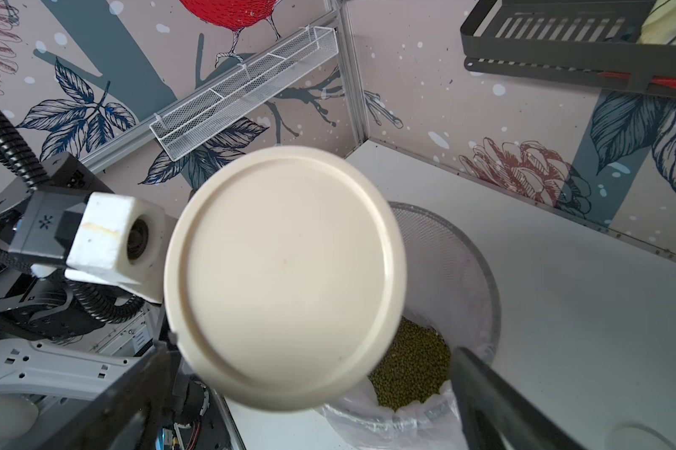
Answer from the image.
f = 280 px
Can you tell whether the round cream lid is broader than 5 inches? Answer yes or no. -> No.
